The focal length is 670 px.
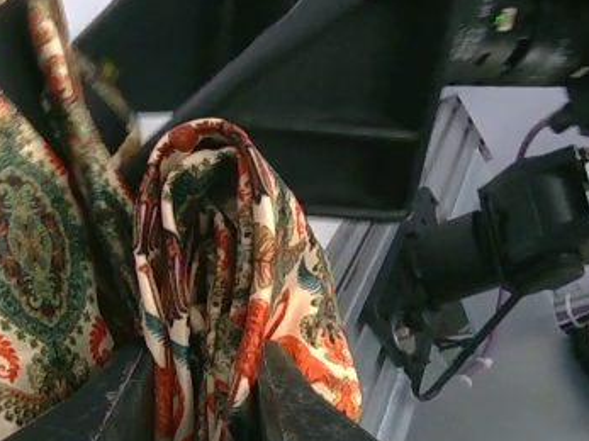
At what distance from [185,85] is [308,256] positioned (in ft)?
0.460

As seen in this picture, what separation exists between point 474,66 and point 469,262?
10.74 inches

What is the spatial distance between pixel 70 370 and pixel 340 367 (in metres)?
0.060

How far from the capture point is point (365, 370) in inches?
16.93

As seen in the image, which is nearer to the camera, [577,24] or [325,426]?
[325,426]

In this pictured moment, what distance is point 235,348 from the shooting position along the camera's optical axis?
0.405 feet

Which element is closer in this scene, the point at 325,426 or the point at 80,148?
the point at 325,426

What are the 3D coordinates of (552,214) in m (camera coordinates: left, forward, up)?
(-0.166, 0.448, 0.003)

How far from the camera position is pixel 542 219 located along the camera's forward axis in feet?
1.481

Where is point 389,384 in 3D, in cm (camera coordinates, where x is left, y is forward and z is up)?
(-6.4, 44.8, -11.1)

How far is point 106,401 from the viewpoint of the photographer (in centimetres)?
9.8

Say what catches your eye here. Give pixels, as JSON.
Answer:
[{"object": "tie", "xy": [213, 250]}]

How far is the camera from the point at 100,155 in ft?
0.473

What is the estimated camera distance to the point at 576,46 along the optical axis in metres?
0.258

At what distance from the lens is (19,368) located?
123mm

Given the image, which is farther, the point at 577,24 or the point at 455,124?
the point at 455,124

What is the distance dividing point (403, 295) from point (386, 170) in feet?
1.035

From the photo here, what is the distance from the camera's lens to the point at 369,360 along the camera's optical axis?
43.9cm
